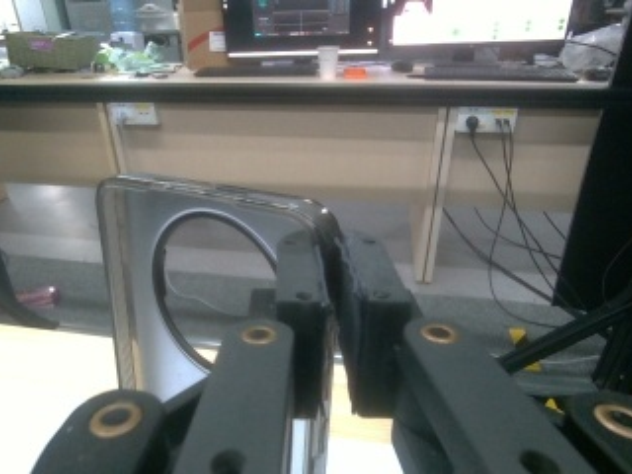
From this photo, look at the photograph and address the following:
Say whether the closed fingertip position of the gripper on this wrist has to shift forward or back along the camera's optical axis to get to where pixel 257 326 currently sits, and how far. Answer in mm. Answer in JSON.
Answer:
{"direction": "back", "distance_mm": 41}

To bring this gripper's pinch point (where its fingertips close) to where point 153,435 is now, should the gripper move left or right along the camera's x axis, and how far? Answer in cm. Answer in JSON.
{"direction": "left", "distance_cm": 2.2}

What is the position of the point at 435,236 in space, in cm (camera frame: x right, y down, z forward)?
(43.5, -0.4, 160.8)

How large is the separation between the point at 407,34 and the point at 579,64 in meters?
0.565

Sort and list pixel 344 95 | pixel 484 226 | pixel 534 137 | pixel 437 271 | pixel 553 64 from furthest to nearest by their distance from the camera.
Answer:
pixel 484 226 > pixel 437 271 > pixel 553 64 > pixel 534 137 > pixel 344 95

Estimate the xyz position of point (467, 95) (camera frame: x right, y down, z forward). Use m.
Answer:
(0.326, -0.306, 0.951)

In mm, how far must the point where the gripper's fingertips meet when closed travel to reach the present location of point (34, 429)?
344

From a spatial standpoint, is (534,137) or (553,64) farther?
(553,64)

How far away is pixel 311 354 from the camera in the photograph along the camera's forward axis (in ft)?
0.261

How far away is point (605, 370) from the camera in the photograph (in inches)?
46.60

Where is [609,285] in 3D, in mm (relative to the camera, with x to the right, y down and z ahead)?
(817, 135, 1248)

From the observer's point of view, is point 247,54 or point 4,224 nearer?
point 247,54

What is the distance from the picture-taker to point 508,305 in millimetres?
1585

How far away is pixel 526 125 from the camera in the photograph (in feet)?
4.488

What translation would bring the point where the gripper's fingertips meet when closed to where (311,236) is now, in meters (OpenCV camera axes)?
(-0.003, -0.007, 0.004)

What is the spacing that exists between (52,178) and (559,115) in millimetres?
1845

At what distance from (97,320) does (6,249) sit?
2.648 ft

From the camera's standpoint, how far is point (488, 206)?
4.991ft

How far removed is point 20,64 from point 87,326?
3.472 ft

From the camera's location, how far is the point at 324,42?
1.592 m

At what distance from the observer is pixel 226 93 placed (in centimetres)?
99.7

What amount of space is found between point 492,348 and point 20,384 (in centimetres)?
132.8

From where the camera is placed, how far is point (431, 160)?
1.479 metres

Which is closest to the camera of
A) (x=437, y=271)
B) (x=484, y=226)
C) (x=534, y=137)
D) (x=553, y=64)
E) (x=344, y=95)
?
(x=344, y=95)

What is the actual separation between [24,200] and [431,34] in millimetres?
2303

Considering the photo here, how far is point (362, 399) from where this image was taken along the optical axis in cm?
8.1

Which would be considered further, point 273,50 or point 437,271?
point 437,271
